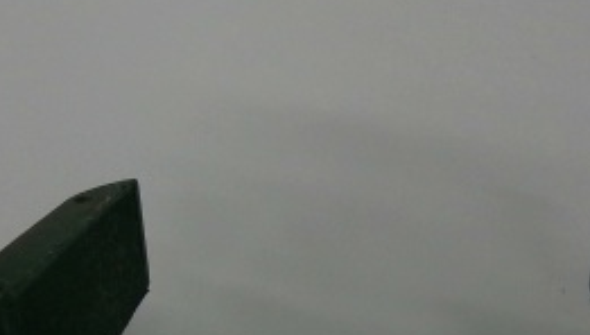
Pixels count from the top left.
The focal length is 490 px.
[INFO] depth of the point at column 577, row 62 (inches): 6.9
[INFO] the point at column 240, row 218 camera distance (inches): 5.3
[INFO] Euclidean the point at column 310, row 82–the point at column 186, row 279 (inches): 3.1
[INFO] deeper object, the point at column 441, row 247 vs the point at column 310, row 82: point at column 310, row 82
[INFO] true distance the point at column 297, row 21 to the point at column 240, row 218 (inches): 3.6
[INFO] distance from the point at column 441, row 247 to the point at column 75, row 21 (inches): 6.2
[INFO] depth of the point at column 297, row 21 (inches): 7.5
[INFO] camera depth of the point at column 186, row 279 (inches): 4.9
